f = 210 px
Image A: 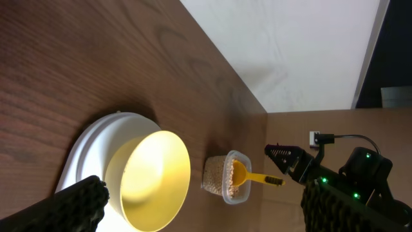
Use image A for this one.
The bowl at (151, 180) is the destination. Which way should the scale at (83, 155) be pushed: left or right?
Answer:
Right.
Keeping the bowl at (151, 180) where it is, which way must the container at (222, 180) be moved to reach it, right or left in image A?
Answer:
Left.
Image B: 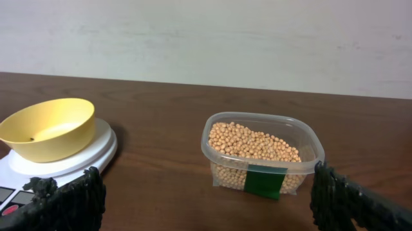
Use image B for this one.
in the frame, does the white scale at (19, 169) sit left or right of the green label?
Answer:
Left.
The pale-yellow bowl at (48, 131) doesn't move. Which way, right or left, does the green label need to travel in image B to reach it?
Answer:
Left.
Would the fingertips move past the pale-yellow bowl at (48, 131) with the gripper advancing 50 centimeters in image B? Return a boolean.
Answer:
True
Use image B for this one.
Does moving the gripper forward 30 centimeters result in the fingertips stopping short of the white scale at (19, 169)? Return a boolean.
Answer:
False
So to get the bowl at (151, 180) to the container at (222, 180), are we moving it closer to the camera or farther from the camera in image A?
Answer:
Farther.
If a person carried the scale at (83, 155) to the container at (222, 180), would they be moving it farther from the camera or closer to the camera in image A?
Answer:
Farther.
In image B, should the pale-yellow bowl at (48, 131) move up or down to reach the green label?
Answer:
Down.
